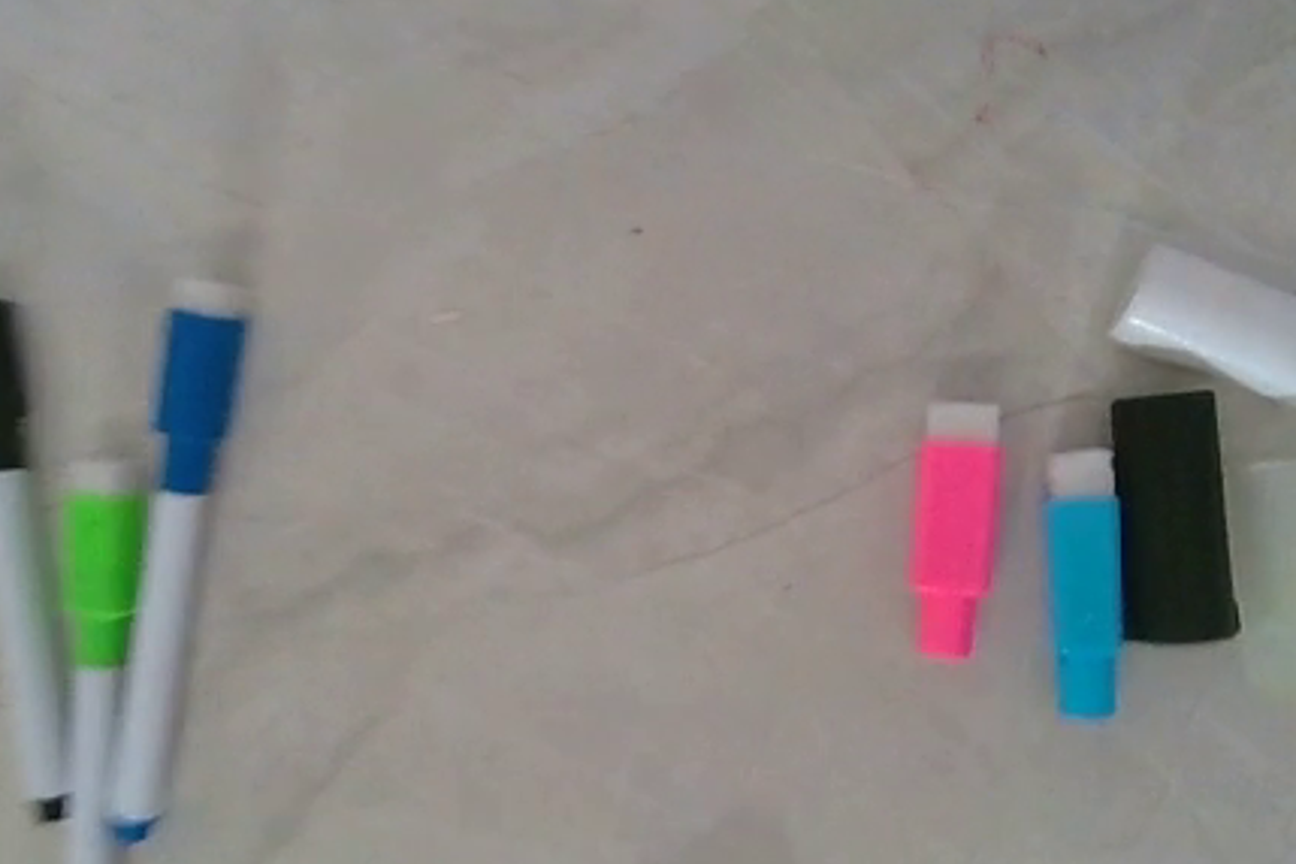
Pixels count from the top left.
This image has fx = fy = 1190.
Question: Would it be wrong to deny that the light blue cap at (1083,575) is to the left of the green-capped pen at (98,687), from the camera's perspective?
Answer: no

Question: To help someone find the black cap at (1173,512), should I tell them to look left of the blue-capped pen at (182,536) in the image?
Answer: no

Question: If objects were handed over in order from the top of the image to the bottom, which of the white cap at (1234,321) or the black cap at (1173,512) would be handed over first?
Answer: the white cap

Question: To help someone find the blue-capped pen at (182,536), should I tell them to look right of the white cap at (1234,321) in the image?
Answer: no

Question: If the aim is to nudge the green-capped pen at (98,687) so it ends up nearer the white cap at (1234,321), should the gripper contact the green-capped pen at (98,687) on its right or left side from the camera's perspective?
Answer: left

Question: If the image were cropped to keep only x >= width / 2, would the pink cap at (956,530) be cut out?
Answer: no

